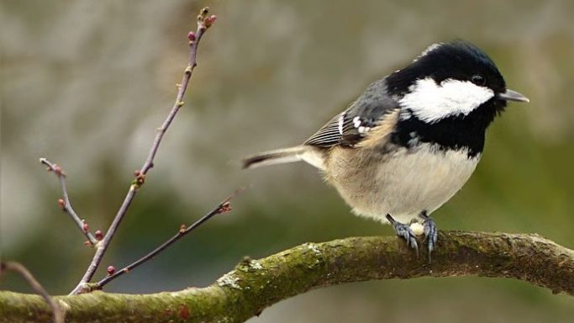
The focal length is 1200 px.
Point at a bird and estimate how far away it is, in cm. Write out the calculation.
Position in the image: (409, 138)
Endpoints: (336, 188), (497, 72)
Span in the image = √((497 - 336)² + (188 - 72)²) = 198 px
Physical span ≈ 6.9 cm
Depth = focal length · physical span / span in the image = 1200 · 6.9 / 198 = 41.8 cm
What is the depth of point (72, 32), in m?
0.475
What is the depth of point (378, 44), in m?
0.482
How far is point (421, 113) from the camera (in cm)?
41.3
